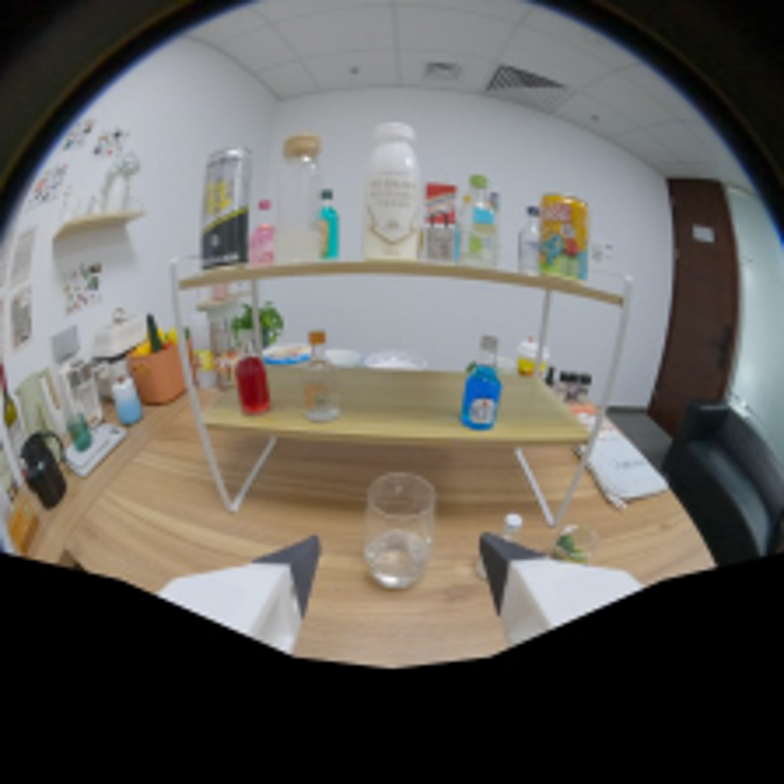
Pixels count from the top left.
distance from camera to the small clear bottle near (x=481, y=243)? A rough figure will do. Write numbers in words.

Twenty-five centimetres

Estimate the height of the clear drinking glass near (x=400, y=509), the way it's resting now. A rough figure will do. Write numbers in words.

Thirteen centimetres

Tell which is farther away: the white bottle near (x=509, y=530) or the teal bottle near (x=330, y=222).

The teal bottle

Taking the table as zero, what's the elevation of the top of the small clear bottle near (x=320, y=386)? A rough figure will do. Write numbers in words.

Twenty-five centimetres

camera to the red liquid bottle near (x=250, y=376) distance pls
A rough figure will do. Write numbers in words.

Thirty-two centimetres

